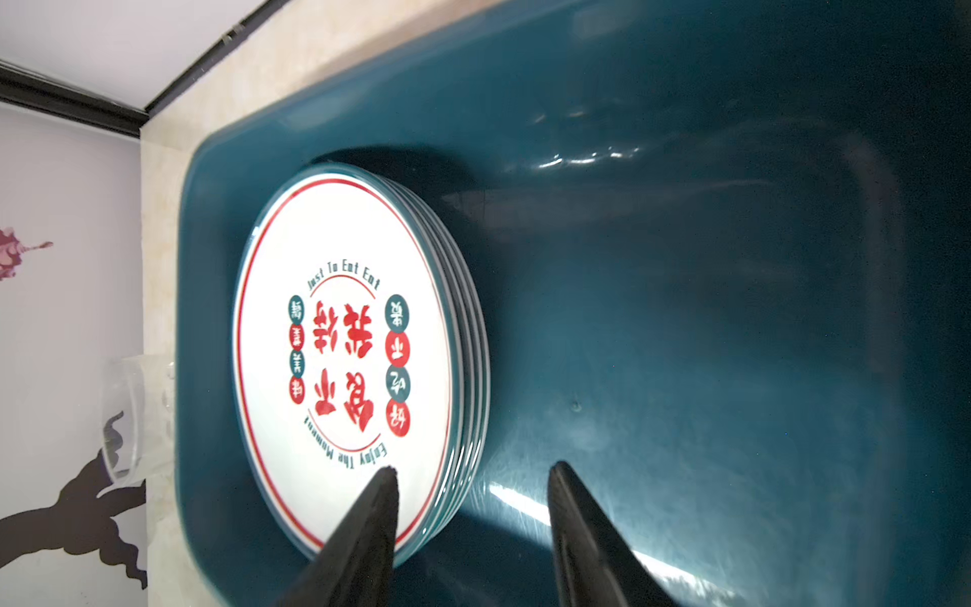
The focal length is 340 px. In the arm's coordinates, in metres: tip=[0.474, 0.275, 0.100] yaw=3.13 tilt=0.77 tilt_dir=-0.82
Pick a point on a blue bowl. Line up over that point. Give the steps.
Blue bowl: at (689, 175)
Going straight down, the gripper lands at: (559, 413)
Offset right in the picture ≈ 0.054 m
Offset up in the picture ≈ 0.093 m
Picture right, in the arm's axes = (cos(yaw), sin(yaw)) = (cos(3.13), sin(3.13)) = (-1.000, 0.012)
Picture up, in the arm's axes = (-sin(yaw), cos(yaw)) = (-0.012, -1.000)
Move = offset right · picture right + offset up · picture up = 0.054 · (-1.000, 0.012) + 0.093 · (-0.012, -1.000) = (-0.055, -0.092) m
Goal = tip + move = (0.474, 0.275) + (-0.055, -0.092) = (0.419, 0.183) m
Distance to move = √((-0.055)² + (-0.092)²) = 0.107 m
Lined up to begin with (within 0.02 m)? 0.107 ≥ 0.02, so no
